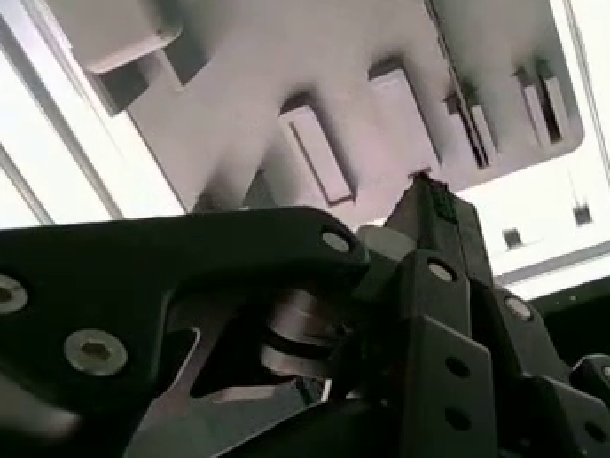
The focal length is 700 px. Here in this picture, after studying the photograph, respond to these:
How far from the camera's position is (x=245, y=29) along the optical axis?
13.35 inches

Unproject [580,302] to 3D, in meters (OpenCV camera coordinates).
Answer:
(0.534, 0.142, 1.303)

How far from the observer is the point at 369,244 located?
0.431 feet

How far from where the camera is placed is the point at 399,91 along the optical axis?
332 millimetres

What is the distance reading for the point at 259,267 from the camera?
0.101m

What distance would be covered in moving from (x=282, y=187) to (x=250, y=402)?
0.894ft

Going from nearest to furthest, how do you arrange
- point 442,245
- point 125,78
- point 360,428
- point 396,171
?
1. point 360,428
2. point 442,245
3. point 125,78
4. point 396,171

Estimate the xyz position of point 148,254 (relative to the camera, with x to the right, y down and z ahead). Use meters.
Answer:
(-0.020, 0.003, 0.093)

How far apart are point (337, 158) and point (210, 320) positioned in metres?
0.267

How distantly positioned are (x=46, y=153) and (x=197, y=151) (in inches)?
3.25

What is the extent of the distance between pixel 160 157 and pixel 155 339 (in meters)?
0.304

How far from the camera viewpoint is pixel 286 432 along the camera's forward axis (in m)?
0.079

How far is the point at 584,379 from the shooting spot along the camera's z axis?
4.37 inches

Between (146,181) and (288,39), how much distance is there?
4.41 inches

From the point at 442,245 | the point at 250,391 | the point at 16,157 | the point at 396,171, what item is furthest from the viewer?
the point at 16,157

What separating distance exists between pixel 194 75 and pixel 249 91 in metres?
0.031

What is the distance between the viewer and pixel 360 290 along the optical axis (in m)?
0.114

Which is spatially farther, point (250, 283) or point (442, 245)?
point (442, 245)

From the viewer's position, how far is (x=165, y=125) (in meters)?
0.366

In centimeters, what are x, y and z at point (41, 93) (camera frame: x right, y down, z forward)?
(-13.1, -6.8, 37.5)

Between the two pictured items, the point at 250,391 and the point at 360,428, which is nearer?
the point at 360,428

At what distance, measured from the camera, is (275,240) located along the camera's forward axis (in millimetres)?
108

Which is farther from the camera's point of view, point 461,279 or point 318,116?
point 318,116
